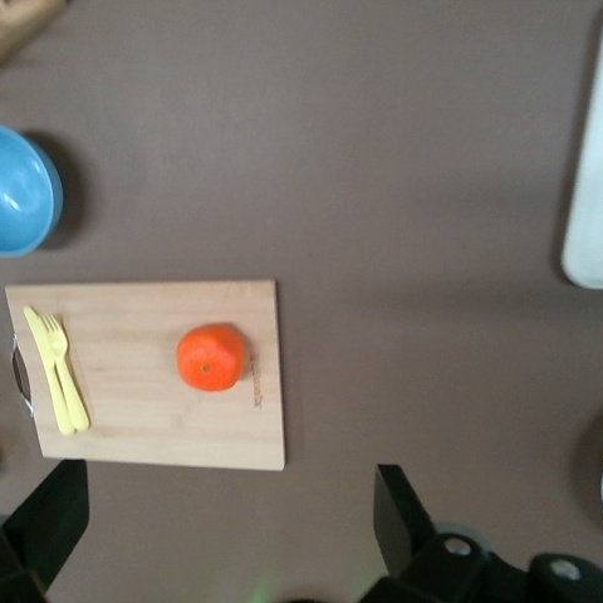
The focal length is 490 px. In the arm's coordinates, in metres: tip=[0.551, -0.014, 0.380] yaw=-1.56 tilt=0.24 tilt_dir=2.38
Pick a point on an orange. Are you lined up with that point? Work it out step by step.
Orange: pixel (210, 354)
Spot straight below the gripper: (313, 272)
Gap right in the picture ≈ -0.102 m
Gap up in the picture ≈ -0.075 m
Picture right, in the arm's axes = (cos(yaw), sin(yaw)) = (cos(-1.56), sin(-1.56)) = (0.011, -1.000)
Picture up, in the arm's axes = (-sin(yaw), cos(yaw)) = (1.000, 0.011)
Move = gap right × picture right + gap up × picture up = -0.102 × (0.011, -1.000) + (-0.075) × (1.000, 0.011) = (-0.076, 0.101) m
New position = tip + move = (0.551, -0.014) + (-0.076, 0.101) = (0.475, 0.087) m
Distance to move = √((-0.076)² + 0.101²) = 0.126 m
Lined up (within 0.02 m)? 0.126 ≥ 0.02, so no
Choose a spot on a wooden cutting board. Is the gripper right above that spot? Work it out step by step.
Wooden cutting board: pixel (126, 329)
Spot straight below the gripper: (313, 272)
Gap right in the picture ≈ -0.221 m
Gap up in the picture ≈ -0.070 m
Picture right, in the arm's axes = (cos(yaw), sin(yaw)) = (cos(-1.56), sin(-1.56)) = (0.011, -1.000)
Picture up, in the arm's axes = (-sin(yaw), cos(yaw)) = (1.000, 0.011)
Move = gap right × picture right + gap up × picture up = -0.221 × (0.011, -1.000) + (-0.070) × (1.000, 0.011) = (-0.072, 0.220) m
New position = tip + move = (0.551, -0.014) + (-0.072, 0.220) = (0.479, 0.206) m
Distance to move = √((-0.072)² + 0.220²) = 0.231 m
Lined up (within 0.02 m)? 0.231 ≥ 0.02, so no
